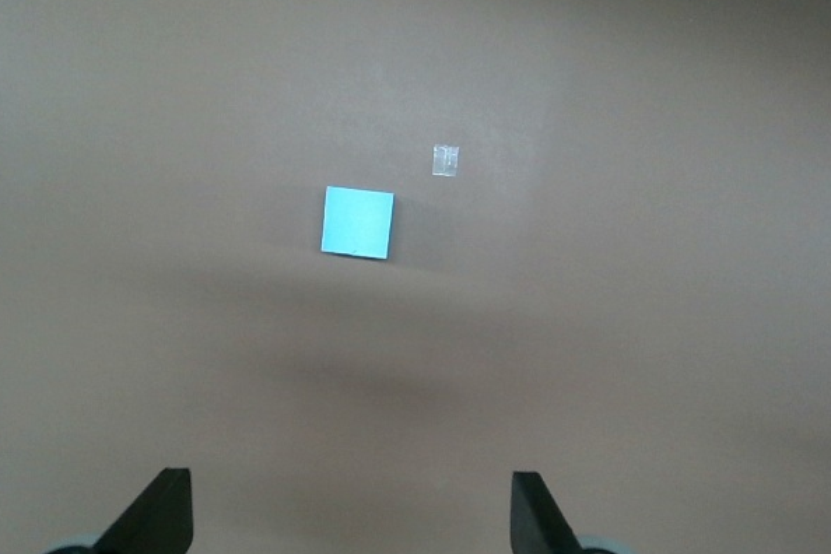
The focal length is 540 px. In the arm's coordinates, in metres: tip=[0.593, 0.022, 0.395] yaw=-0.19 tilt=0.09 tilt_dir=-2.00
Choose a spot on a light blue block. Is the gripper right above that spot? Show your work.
Light blue block: at (358, 221)
Where the gripper would land: (385, 268)
Gap right in the picture: about -0.025 m
Gap up in the picture: about 0.052 m
Picture right, in the arm's axes = (cos(yaw), sin(yaw)) = (cos(-0.19), sin(-0.19)) = (0.982, -0.189)
Picture up, in the arm's axes = (-sin(yaw), cos(yaw)) = (0.189, 0.982)
Move = gap right * picture right + gap up * picture up = -0.025 * (0.982, -0.189) + 0.052 * (0.189, 0.982) = (-0.015, 0.056) m
New position = tip + move = (0.593, 0.022) + (-0.015, 0.056) = (0.578, 0.078) m
Distance to move = sqrt((-0.015)^2 + 0.056^2) = 0.058 m
Lined up (within 0.02 m)? 0.058 >= 0.02, so no
